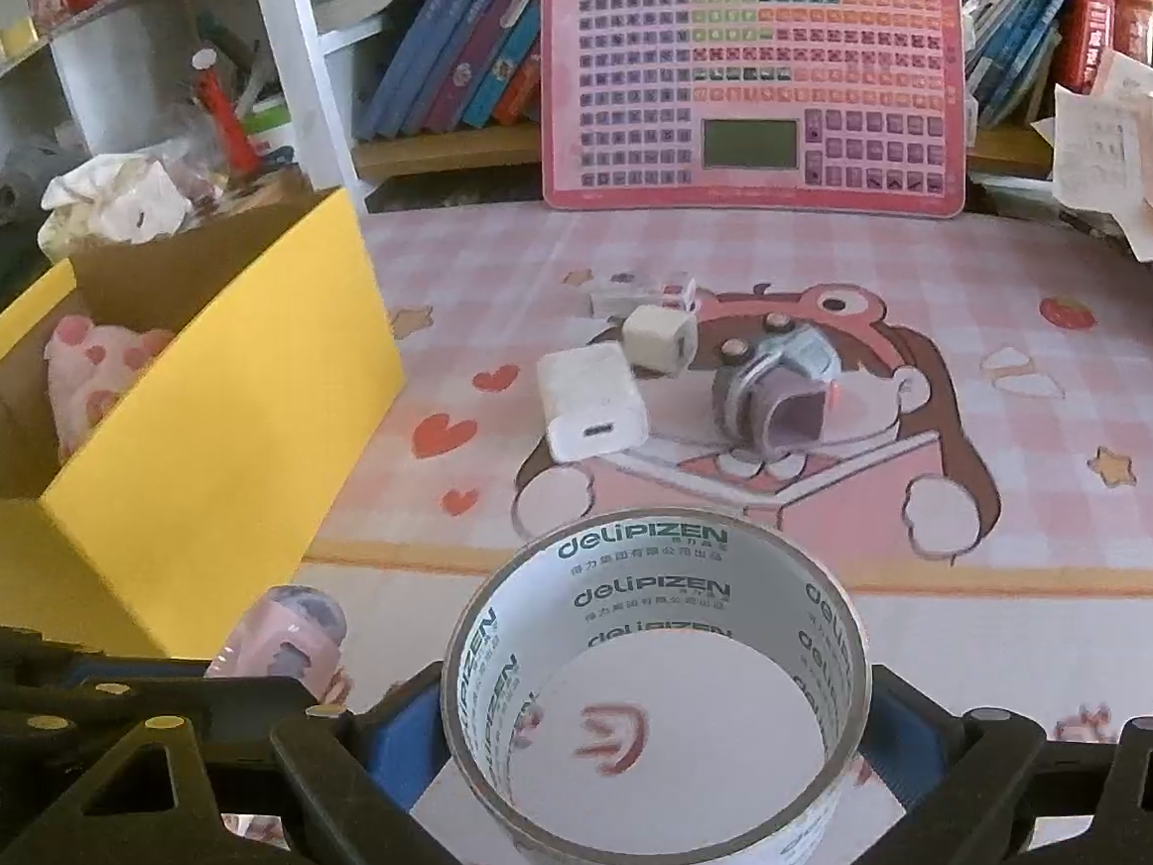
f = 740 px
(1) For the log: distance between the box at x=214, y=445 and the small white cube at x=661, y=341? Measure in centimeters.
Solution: 21.4 centimeters
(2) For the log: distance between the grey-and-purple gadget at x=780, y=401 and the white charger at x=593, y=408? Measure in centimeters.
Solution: 8.0 centimeters
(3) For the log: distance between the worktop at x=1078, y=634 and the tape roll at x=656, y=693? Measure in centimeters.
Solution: 15.9 centimeters
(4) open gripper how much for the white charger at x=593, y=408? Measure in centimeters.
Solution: 4.4 centimeters
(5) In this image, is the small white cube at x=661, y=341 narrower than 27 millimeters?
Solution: no
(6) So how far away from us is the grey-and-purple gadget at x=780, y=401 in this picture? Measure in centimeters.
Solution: 30.2 centimeters
